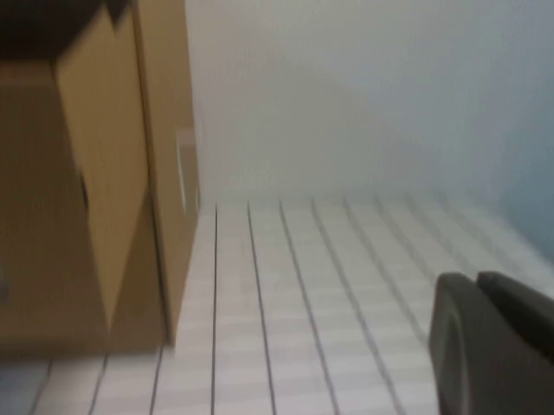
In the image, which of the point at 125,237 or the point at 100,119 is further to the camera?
the point at 125,237

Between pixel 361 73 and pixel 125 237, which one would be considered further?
pixel 361 73

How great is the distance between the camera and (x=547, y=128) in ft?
2.60

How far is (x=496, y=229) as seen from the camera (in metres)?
0.70

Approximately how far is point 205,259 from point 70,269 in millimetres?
412

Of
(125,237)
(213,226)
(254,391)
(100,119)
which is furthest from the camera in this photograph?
(213,226)

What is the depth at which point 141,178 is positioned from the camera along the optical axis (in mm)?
373

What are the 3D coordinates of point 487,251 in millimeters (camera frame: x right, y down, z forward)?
(263, 46, 638)

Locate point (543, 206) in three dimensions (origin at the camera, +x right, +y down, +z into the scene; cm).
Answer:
(43.2, -1.1, 83.5)

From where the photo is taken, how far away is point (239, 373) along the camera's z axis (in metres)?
0.45

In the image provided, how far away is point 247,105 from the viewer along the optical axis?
754 mm

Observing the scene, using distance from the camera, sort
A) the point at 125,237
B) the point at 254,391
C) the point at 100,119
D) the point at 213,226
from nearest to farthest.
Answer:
1. the point at 100,119
2. the point at 125,237
3. the point at 254,391
4. the point at 213,226

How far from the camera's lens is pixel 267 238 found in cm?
69.5

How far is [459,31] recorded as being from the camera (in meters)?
0.73

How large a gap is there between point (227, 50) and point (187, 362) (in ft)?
1.45

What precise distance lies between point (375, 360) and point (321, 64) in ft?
1.44

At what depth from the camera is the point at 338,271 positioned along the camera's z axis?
1.975ft

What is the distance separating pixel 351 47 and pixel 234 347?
0.46 metres

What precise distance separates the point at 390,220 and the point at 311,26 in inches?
11.36

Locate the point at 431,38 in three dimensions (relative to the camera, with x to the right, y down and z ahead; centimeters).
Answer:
(22.3, -24.3, 72.9)

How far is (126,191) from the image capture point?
1.022 ft

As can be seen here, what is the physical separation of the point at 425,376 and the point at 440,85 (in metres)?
0.47

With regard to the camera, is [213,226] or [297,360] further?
[213,226]
